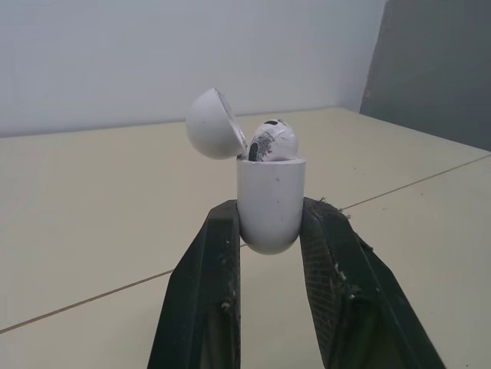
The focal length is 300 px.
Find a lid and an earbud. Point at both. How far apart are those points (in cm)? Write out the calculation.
Lid: at (215, 134), depth: about 8.3 cm
Earbud: at (275, 142), depth: about 8.2 cm
Offset in the image plane: about 1.6 cm
Depth offset = 8.3 - 8.2 = 0.1 cm
Total distance = sqrt(offset in the image plane^2 + depth offset^2) = sqrt(1.6^2 + 0.1^2) = 1.6 cm
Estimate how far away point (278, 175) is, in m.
0.08
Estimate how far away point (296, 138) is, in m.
0.09
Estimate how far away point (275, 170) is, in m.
0.08
